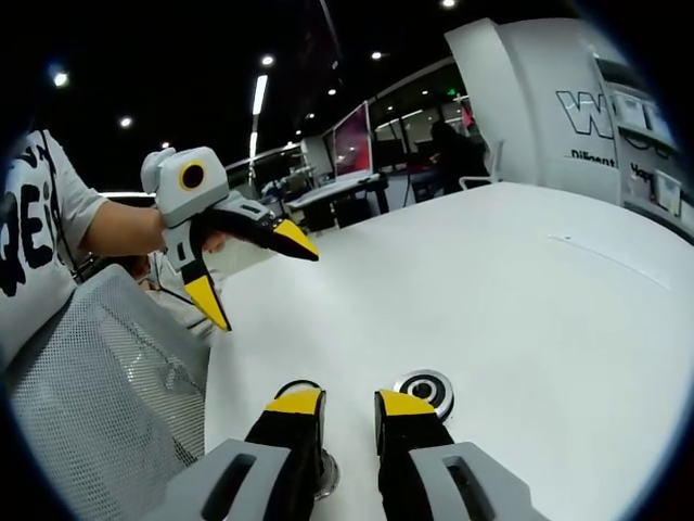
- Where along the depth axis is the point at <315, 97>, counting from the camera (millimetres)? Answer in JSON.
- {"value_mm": 3019}
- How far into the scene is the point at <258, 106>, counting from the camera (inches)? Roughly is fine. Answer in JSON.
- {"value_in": 95}
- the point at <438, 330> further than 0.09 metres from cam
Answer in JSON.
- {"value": true}
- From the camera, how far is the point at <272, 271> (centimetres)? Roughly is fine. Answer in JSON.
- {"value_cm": 46}
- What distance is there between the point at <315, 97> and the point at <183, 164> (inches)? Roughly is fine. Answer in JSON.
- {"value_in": 163}
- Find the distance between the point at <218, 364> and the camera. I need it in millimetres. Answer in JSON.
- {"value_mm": 231}
